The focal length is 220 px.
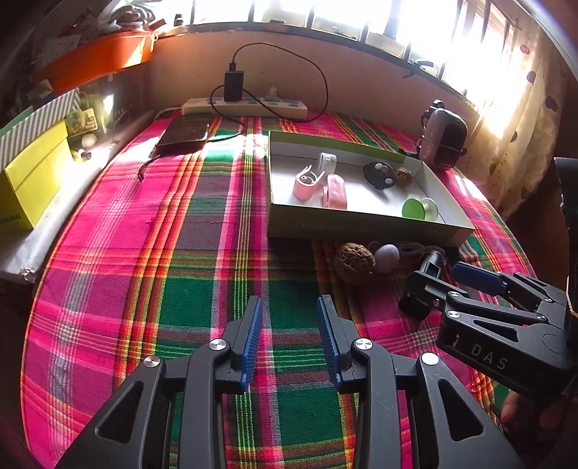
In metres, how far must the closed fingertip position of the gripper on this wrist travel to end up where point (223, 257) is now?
0.065

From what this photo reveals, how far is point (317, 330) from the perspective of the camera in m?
0.138

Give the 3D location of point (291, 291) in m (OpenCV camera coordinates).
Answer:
(0.002, 0.033, 0.154)

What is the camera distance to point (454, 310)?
3.69 inches

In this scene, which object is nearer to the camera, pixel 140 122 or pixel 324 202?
pixel 324 202

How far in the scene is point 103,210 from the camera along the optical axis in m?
0.172

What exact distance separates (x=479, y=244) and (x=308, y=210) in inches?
10.94

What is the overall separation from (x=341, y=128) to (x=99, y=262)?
1.520 ft

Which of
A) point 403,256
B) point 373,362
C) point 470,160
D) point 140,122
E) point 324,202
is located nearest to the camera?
point 373,362

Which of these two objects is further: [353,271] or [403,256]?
[403,256]

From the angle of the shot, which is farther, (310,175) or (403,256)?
(310,175)

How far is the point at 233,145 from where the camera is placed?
281 millimetres

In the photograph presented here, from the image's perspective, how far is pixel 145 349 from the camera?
108 mm

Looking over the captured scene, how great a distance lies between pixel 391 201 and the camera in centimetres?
25.0

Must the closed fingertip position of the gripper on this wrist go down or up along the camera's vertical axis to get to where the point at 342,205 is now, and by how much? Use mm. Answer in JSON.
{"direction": "up", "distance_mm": 70}

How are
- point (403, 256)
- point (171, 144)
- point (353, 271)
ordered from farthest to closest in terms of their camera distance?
1. point (171, 144)
2. point (403, 256)
3. point (353, 271)

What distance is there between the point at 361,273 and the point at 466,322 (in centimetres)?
8.4

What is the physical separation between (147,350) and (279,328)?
89mm

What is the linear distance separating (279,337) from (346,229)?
0.330 feet

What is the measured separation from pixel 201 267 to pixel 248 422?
111 mm

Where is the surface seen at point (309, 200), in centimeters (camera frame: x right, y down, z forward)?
(2.1, -4.5, 22.0)

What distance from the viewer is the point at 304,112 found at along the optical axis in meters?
0.392

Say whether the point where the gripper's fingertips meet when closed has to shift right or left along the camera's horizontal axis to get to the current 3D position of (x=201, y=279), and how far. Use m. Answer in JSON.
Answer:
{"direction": "left", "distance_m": 0.062}

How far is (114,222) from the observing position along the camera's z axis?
166mm

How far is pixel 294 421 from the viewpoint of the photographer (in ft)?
0.320

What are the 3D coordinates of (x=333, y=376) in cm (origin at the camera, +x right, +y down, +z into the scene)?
(1.6, 4.8, 7.0)

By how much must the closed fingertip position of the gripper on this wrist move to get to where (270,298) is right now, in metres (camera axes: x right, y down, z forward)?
(-0.012, 0.002, 0.018)
